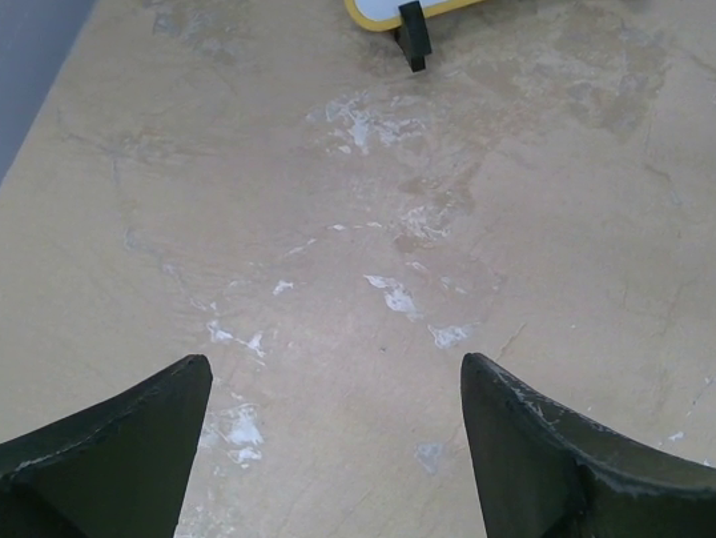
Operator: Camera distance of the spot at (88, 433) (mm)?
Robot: Approximately 86 mm
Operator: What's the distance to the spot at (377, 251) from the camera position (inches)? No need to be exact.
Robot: Approximately 13 in
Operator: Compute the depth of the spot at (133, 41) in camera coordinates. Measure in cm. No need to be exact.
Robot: Approximately 38 cm
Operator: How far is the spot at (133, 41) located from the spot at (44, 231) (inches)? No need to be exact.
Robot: Approximately 6 in
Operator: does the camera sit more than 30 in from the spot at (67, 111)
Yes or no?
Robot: No
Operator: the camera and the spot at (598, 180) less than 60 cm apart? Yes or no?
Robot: Yes
